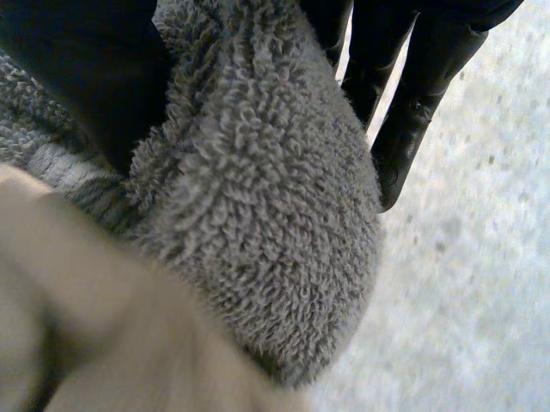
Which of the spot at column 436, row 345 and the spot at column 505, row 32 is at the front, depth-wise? the spot at column 436, row 345
